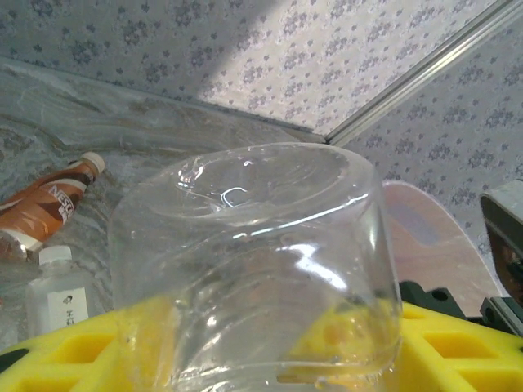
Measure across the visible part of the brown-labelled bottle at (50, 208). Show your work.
True size ≈ 5.4 cm
Endpoints: (26, 187), (65, 221)
Size in pixels = √((65 − 26)² + (221 − 187)²) = 52 px
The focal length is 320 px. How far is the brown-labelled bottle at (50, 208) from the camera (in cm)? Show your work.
Depth = focal length × true size ÷ size in pixels = 320 × 5.4 ÷ 52 = 33.2 cm
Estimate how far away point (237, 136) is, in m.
0.68
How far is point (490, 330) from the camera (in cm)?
6.9
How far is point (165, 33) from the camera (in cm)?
50.7
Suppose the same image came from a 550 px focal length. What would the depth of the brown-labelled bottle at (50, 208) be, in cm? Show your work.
Depth = focal length × true size ÷ size in pixels = 550 × 5.4 ÷ 52 = 57.1 cm
